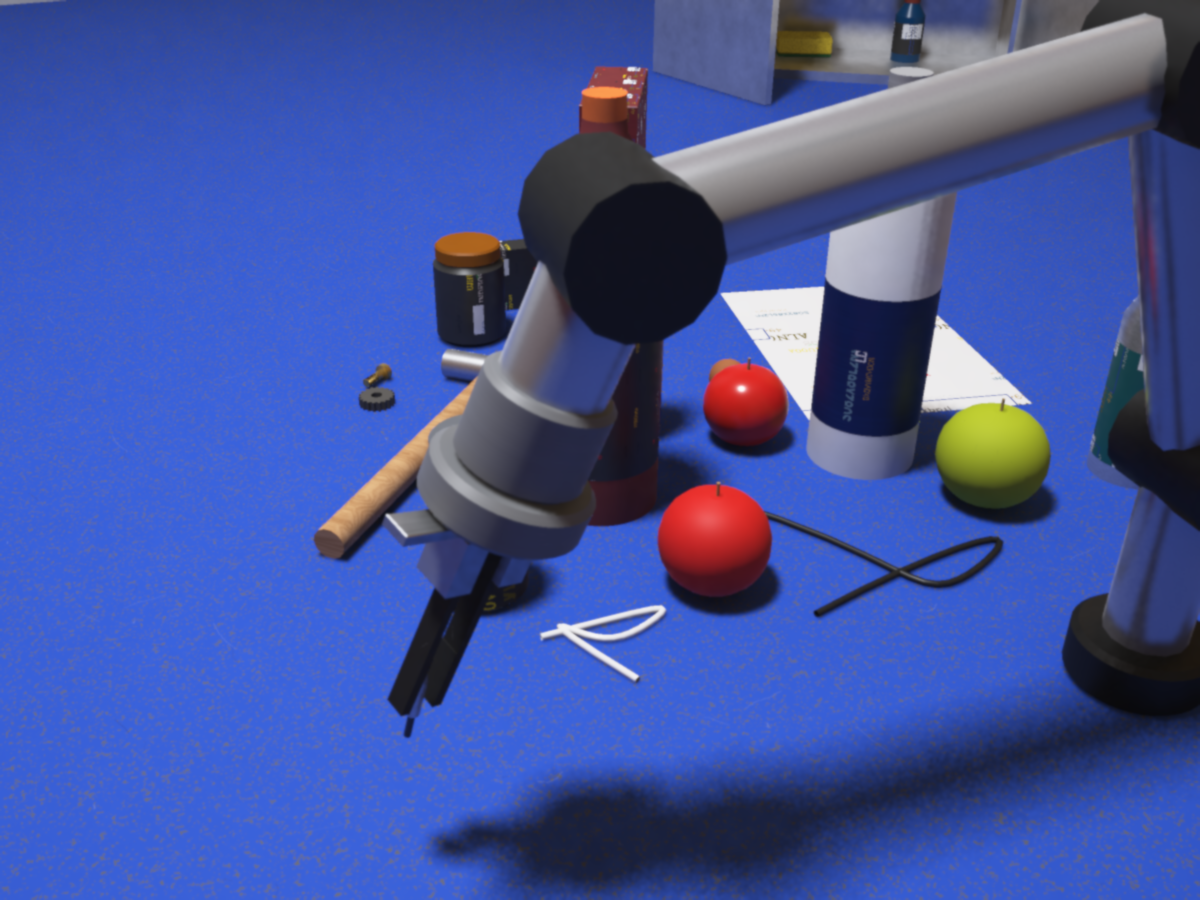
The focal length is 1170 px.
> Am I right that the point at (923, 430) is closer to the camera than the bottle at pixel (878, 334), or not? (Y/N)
N
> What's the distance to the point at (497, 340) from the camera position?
Around 1170 mm
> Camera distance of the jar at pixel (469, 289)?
Around 1118 mm
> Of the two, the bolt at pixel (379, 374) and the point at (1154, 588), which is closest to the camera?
The point at (1154, 588)
